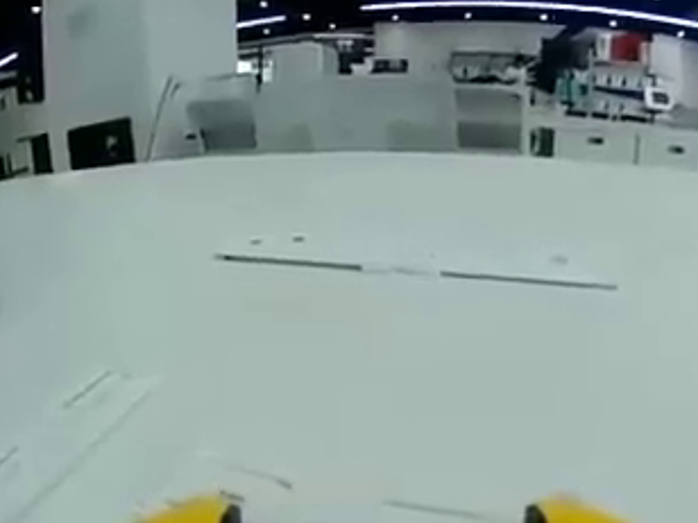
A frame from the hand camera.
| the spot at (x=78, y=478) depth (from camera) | 5.7 inches. |
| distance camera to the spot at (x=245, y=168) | 33.5 inches. |
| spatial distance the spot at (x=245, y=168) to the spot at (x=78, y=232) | 15.5 inches. |
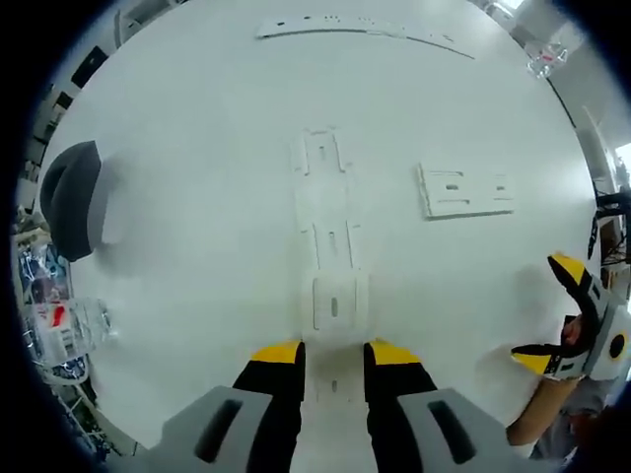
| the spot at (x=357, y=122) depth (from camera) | 5.6 inches. |
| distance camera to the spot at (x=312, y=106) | 5.6 inches. |
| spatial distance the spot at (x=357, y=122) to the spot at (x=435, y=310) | 6.2 inches. |
